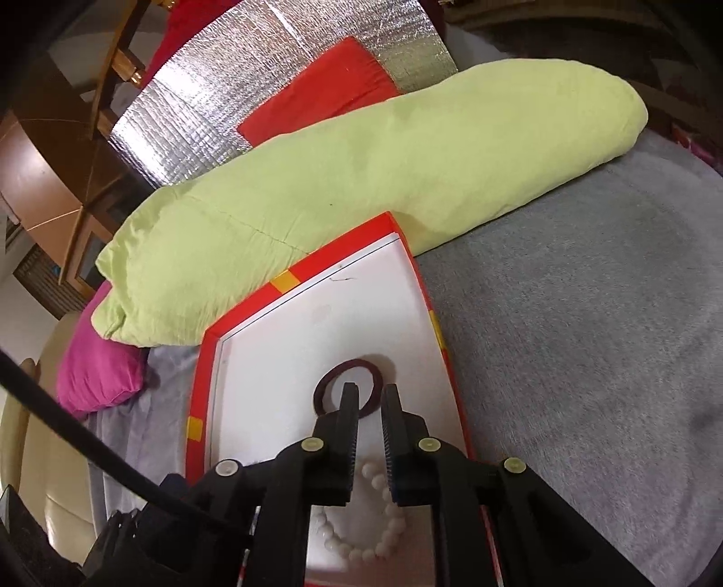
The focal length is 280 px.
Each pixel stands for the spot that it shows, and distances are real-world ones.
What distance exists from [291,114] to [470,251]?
0.636 metres

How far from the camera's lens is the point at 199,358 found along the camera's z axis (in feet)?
0.940

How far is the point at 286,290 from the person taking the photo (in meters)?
0.276

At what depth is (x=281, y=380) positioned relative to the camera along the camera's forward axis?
22.8 centimetres

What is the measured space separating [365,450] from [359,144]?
239 millimetres

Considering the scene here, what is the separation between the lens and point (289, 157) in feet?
0.741

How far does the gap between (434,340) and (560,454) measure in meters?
0.104

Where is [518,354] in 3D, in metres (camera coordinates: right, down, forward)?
(0.091, 0.022, 0.148)

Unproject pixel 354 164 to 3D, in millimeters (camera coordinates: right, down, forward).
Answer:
(-11, -132, 212)

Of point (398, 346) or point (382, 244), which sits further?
point (382, 244)

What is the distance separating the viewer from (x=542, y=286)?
0.532 ft

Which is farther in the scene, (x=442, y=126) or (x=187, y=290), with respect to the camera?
(x=187, y=290)

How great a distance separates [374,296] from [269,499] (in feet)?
0.580

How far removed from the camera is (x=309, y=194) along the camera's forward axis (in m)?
0.226

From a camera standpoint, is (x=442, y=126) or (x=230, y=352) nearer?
(x=442, y=126)

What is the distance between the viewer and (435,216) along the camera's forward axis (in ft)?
0.695

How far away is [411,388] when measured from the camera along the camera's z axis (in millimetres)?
163
